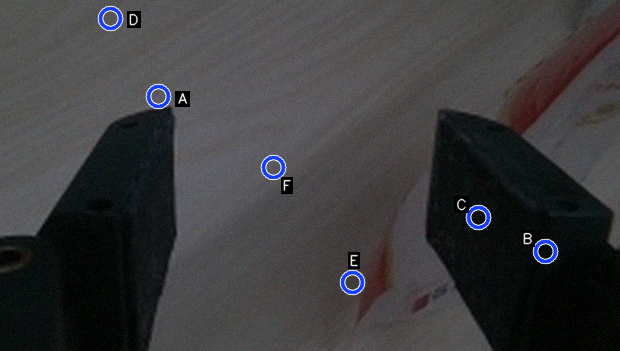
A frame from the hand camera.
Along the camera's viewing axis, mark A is 0.288 metres out.
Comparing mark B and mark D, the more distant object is mark D.
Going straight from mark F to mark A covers 0.066 metres.
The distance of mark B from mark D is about 0.280 metres.
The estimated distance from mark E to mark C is 0.168 metres.
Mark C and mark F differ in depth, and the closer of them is mark C.
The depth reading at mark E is 0.260 metres.
